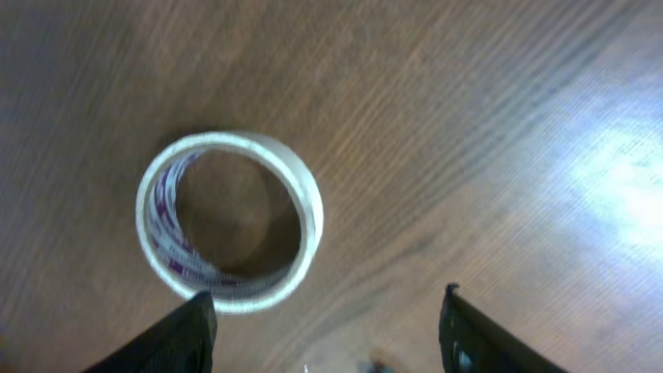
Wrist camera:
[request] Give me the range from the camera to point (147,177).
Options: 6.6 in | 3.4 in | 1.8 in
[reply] 6.6 in
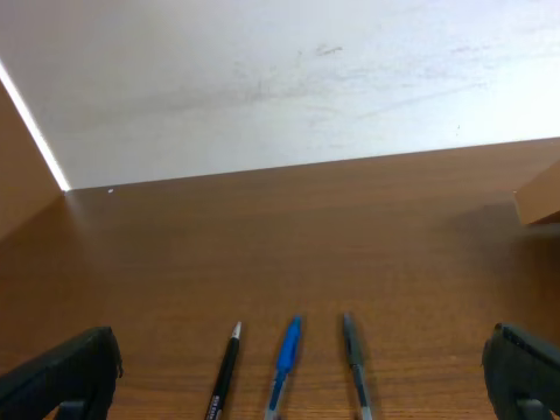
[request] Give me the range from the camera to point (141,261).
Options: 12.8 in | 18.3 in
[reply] 18.3 in
